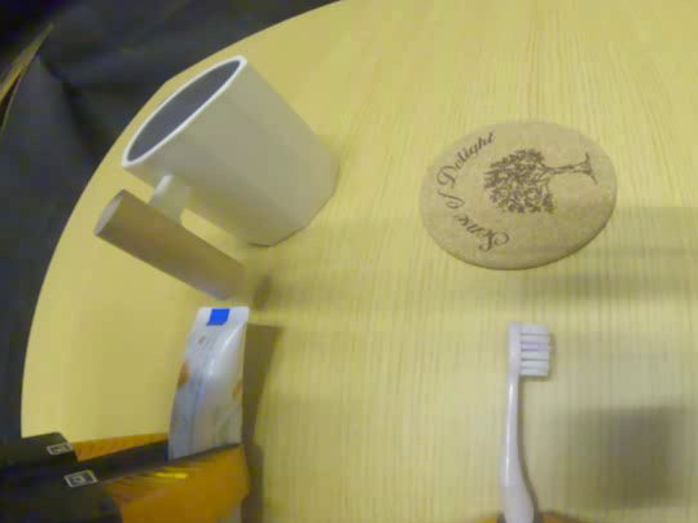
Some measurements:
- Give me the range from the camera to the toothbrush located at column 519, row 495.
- approximately 4.2 inches
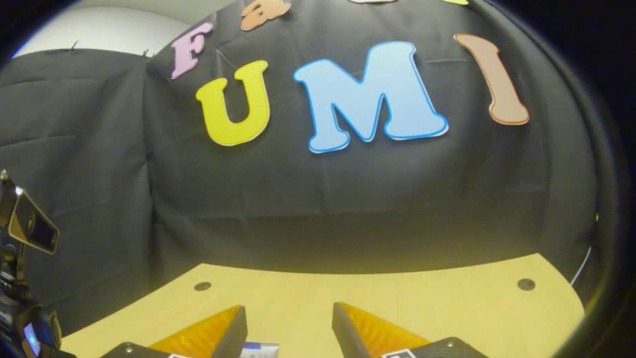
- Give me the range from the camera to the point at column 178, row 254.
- approximately 33.2 inches
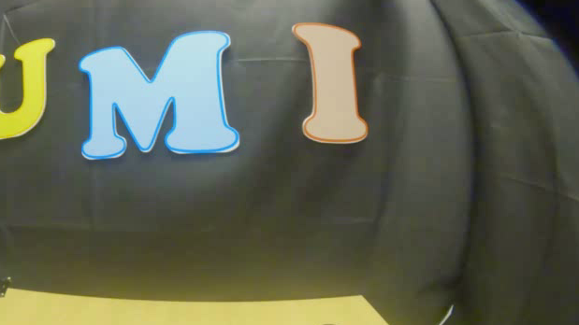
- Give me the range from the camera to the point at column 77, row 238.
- approximately 22.1 inches
